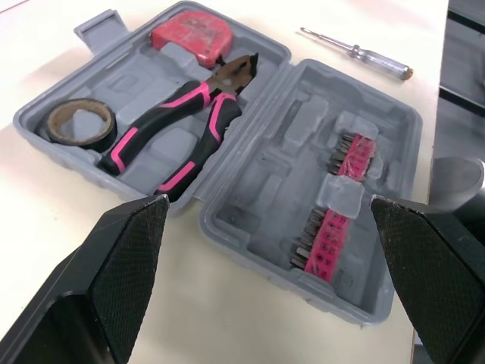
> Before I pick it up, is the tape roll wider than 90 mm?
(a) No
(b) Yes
(a) No
